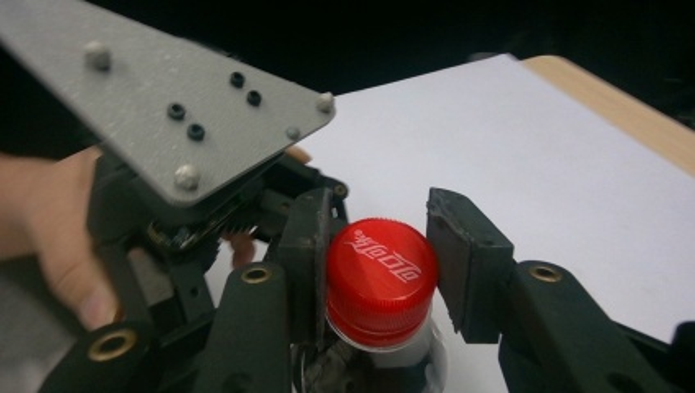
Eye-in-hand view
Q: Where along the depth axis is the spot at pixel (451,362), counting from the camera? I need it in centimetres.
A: 25.3 cm
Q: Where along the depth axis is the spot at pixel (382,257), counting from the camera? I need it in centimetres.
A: 8.7 cm
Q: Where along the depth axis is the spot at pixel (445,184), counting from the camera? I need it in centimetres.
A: 37.2 cm
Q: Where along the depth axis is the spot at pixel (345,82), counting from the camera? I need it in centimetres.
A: 65.2 cm
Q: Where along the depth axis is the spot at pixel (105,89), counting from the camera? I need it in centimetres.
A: 8.9 cm
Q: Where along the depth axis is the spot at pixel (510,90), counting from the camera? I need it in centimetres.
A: 47.9 cm
